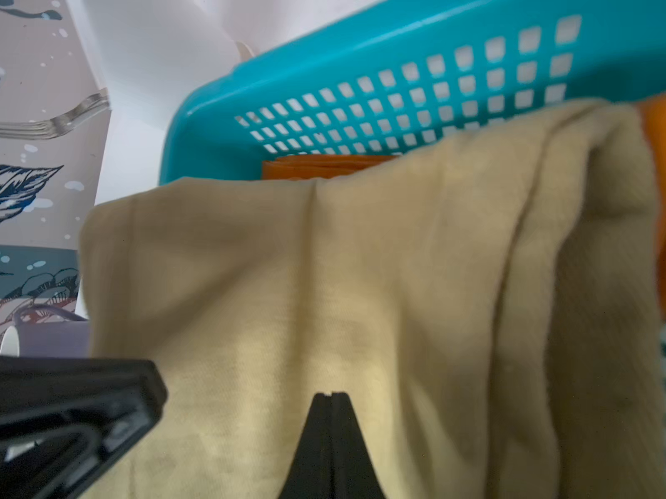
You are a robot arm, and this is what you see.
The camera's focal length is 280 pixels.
Q1. Does pixel <270, 156> appear deeper in the image than pixel <255, 364>?
A: No
B: Yes
A1. B

Q2. Find the distance between pixel <167, 167> and the camera.
A: 8.5 cm
B: 17.4 cm
C: 4.2 cm
D: 2.1 cm
A2. B

Q3. Work out how far pixel <270, 156> is from pixel <506, 113>.
A: 15.1 cm
B: 24.1 cm
C: 38.4 cm
A3. A

Q4. What's the range from the camera to pixel <535, 30>?
A: 5.3 cm
B: 2.5 cm
C: 23.0 cm
D: 11.0 cm
A4. D

Q5. farther from camera: pixel <392, 360> or pixel <506, 113>?
A: pixel <392, 360>
B: pixel <506, 113>
A5. B

Q6. What's the distance to pixel <26, 210> from the camera position?
A: 44.9 cm
B: 93.7 cm
C: 21.5 cm
A6. A

